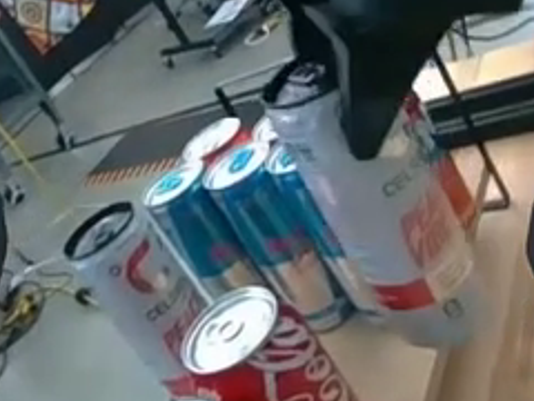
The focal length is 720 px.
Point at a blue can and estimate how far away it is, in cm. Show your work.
Position in the image: (270, 232)
Edges: (230, 151), (320, 327)
Apparent size = √((320 − 230)² + (327 − 151)²) = 198 px
Real size ≈ 13.8 cm
Distance = focal length × real size / apparent size = 720 × 13.8 / 198 = 50.2 cm
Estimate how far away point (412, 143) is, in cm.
34.5
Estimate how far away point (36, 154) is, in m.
4.706
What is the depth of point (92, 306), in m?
2.698
